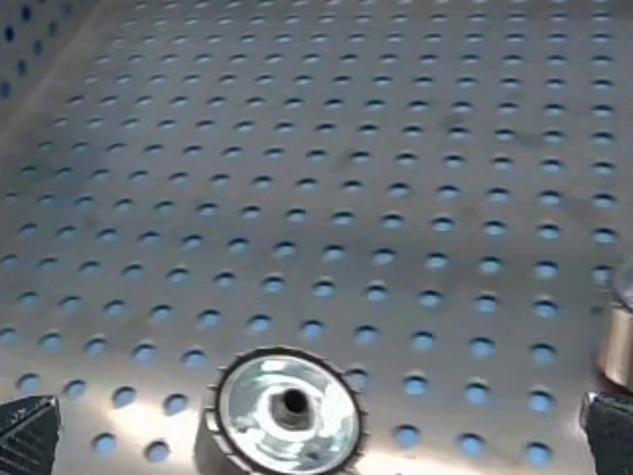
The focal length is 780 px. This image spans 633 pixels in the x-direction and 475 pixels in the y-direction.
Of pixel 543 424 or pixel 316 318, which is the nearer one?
pixel 543 424

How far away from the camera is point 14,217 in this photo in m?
0.285

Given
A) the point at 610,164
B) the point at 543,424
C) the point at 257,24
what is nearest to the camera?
the point at 543,424

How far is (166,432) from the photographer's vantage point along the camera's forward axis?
211 mm

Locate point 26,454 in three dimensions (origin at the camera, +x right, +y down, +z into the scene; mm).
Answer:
(-33, 25, 84)

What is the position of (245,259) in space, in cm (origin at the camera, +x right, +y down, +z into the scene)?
(-2.4, 0.7, 26.0)

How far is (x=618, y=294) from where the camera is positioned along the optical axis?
0.205 metres

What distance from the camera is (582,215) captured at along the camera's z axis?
264 mm

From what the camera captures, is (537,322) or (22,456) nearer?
(22,456)

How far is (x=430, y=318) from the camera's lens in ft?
0.774

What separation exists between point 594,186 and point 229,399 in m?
0.157

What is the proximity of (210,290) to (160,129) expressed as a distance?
0.098 metres

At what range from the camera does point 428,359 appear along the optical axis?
0.738 feet

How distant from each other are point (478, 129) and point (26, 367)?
182 millimetres

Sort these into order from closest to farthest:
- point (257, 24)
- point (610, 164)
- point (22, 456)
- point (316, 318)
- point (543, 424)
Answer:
1. point (22, 456)
2. point (543, 424)
3. point (316, 318)
4. point (610, 164)
5. point (257, 24)

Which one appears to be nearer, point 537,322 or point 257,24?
point 537,322

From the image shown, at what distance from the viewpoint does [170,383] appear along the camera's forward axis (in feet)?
0.735

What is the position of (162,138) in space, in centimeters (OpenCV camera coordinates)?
(-6.2, -3.9, 31.5)

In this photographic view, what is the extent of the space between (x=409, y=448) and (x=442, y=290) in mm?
58

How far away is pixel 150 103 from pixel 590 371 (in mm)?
209

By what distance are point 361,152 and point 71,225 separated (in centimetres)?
11.0

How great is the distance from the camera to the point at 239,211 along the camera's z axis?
0.278m

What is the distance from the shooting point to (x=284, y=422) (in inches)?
6.96
